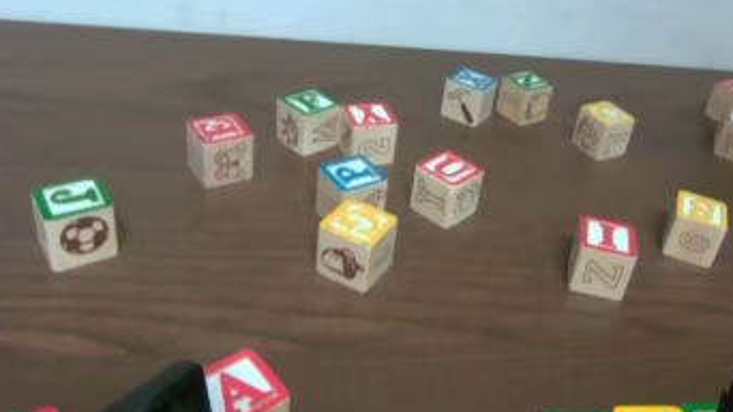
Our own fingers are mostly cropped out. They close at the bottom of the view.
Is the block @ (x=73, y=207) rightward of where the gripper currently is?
no
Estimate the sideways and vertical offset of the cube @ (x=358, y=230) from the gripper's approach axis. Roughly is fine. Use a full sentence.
It's 5 cm left and 11 cm down in the gripper's frame.
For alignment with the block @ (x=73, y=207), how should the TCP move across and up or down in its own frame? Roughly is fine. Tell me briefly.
Go 18 cm left and 9 cm down.
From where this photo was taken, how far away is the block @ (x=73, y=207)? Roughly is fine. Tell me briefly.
Its depth is about 32 cm.
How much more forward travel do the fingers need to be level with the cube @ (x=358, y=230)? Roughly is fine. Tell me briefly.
Estimated 22 cm.
